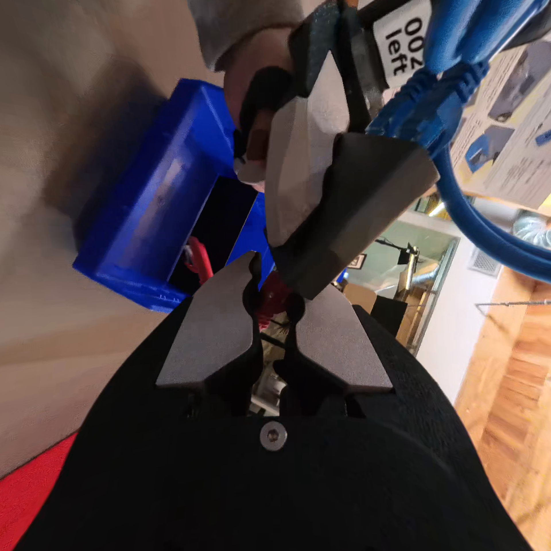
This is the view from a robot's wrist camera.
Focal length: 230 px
From where the picture was taken, point column 516, row 415 is about 2.795 m away.
From the look of it, point column 333, row 144 is 0.098 m from the camera.
The camera depth at point column 163, row 57 is 0.224 m.
From the camera's viewpoint, the closer of point column 462, row 390 and point column 405, row 253 is point column 405, row 253.
